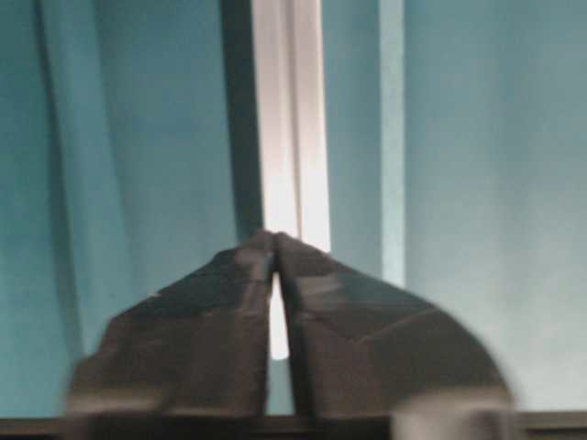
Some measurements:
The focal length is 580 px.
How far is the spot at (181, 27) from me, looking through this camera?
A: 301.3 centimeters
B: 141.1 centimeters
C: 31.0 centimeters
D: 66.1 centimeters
C
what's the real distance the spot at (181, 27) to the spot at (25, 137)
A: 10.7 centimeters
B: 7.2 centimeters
A
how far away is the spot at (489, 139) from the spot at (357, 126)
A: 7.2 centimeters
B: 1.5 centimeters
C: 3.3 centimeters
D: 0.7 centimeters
A
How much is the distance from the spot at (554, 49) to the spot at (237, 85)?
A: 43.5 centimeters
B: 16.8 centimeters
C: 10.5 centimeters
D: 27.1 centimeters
B
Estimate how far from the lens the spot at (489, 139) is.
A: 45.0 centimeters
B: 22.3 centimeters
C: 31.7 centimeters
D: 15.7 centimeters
C
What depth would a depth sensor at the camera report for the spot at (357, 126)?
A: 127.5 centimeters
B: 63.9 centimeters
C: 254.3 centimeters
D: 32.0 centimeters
D
